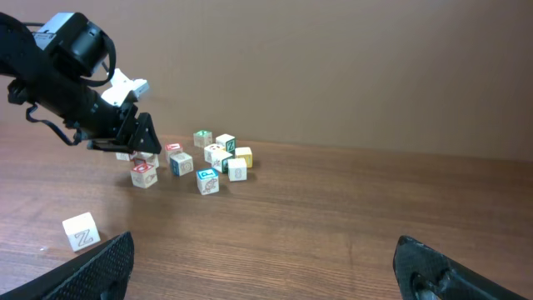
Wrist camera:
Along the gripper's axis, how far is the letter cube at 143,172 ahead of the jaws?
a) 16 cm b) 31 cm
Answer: b) 31 cm
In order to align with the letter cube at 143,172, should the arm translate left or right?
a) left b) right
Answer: a) left
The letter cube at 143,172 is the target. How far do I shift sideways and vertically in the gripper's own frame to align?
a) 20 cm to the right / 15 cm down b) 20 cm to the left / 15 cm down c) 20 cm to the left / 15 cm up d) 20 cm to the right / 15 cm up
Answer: b) 20 cm to the left / 15 cm down
